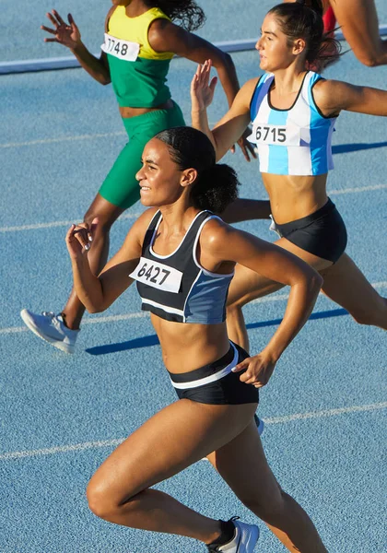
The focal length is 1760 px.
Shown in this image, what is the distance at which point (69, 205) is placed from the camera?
1577 centimetres

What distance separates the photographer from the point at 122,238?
1455 cm

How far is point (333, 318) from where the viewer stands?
11.9 m

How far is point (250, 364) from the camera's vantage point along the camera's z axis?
21.5 ft

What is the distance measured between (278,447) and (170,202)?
2.75 meters

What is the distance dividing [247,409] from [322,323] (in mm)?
5003

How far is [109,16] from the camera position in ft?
38.6

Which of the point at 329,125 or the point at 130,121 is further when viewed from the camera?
the point at 130,121

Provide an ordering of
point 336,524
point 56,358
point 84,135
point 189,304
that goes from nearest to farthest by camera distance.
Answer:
point 189,304 → point 336,524 → point 56,358 → point 84,135

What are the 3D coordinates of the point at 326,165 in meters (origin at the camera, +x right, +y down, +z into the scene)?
(0.70, -0.58, 9.22)

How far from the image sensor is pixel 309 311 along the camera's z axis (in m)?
6.72

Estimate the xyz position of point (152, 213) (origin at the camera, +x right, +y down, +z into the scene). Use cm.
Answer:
(-17, -26, 730)

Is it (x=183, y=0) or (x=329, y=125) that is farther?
(x=183, y=0)

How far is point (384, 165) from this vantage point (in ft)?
54.8

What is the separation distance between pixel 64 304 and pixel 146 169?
5.63 meters

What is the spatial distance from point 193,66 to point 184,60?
826 millimetres

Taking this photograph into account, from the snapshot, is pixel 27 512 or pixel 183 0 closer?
pixel 27 512

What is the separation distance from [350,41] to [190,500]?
2673mm

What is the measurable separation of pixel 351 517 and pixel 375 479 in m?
0.56

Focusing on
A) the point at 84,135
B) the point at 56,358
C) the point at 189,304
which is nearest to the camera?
the point at 189,304

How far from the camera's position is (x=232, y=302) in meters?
9.16

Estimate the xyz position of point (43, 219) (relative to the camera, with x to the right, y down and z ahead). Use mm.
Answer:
(-1299, -492, 15242)

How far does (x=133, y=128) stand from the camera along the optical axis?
11.5 m
